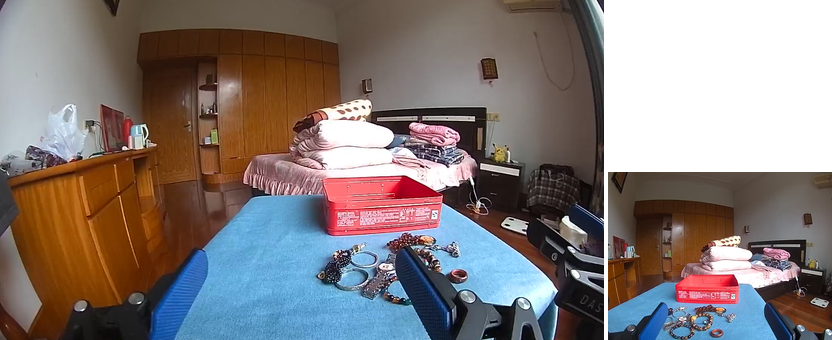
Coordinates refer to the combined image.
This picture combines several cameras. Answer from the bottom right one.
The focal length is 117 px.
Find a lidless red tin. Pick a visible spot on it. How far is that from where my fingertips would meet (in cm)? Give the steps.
Where the fingertips would meet: at (717, 303), depth ~ 12.9 cm
Lidless red tin: at (707, 289), depth ~ 42.5 cm
Forward = object depth - fingertip depth = 42.5 - 12.9 = 29.6 cm
Right of the fingertips ~ -3.3 cm
Down from the fingertips ~ 3.3 cm
Total distance = sqrt(forward**2 + right**2 + down**2) = sqrt(29.6**2 + (-3.3)**2 + 3.3**2) = 30.0 cm
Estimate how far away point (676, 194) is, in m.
3.208
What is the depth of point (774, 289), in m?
1.609
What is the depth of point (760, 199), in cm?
291.1
